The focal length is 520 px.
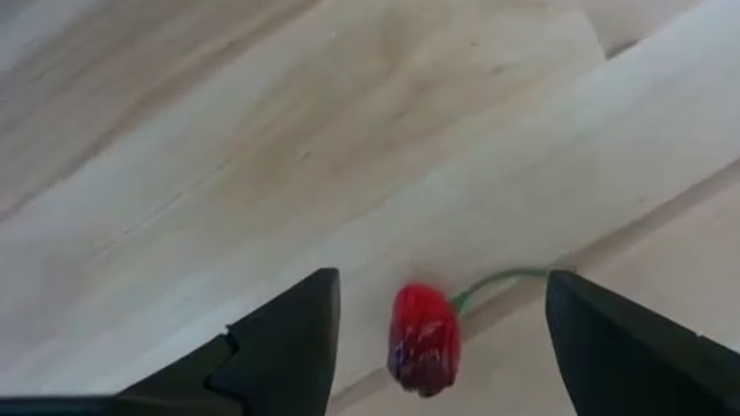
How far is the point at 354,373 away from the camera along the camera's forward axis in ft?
0.51

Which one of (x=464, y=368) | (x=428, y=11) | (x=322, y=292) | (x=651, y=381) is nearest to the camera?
(x=651, y=381)

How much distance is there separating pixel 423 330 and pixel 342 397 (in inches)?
1.79

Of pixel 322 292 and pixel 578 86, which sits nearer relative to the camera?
pixel 322 292

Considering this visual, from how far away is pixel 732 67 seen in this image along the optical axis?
0.444 ft

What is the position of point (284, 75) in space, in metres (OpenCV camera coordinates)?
(-0.022, -0.034, 0.133)

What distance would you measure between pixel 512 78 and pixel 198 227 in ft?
0.31

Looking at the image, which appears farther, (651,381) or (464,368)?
(464,368)

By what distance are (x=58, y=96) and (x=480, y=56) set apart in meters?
0.11

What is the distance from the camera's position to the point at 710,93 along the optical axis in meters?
0.14

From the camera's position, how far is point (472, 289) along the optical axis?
0.15 meters

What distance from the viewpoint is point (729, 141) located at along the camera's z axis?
0.460ft

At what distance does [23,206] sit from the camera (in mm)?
140

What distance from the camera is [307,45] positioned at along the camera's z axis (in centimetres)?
13.2

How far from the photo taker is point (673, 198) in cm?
14.4

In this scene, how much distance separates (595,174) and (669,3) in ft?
0.16

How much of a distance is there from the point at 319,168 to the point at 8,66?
80mm

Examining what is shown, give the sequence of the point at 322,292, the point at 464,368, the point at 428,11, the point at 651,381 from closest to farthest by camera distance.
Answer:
the point at 651,381, the point at 322,292, the point at 428,11, the point at 464,368

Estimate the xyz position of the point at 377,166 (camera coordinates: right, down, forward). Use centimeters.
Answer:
(0.2, -1.1, 14.0)

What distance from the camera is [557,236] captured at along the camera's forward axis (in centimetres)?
14.6

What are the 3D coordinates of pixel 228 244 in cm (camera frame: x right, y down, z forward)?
(-3.8, 1.0, 14.4)

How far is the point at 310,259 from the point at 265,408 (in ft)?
0.27
